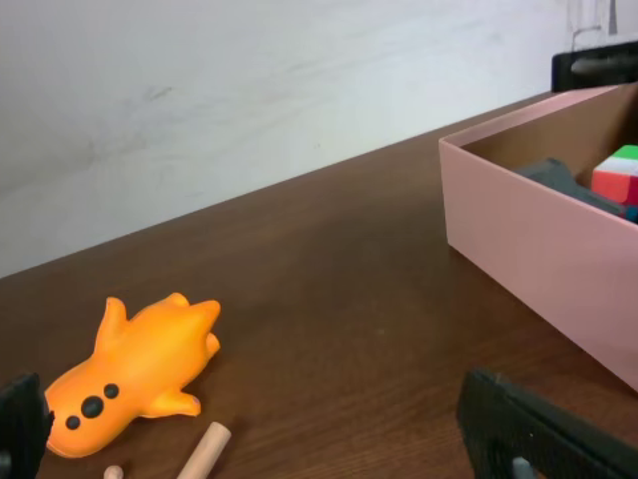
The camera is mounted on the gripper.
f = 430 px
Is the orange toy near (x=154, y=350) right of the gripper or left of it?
left
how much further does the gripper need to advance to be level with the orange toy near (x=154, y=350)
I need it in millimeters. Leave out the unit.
172
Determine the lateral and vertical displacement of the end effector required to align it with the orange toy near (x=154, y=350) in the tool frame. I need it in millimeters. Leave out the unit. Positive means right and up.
[-73, -135]
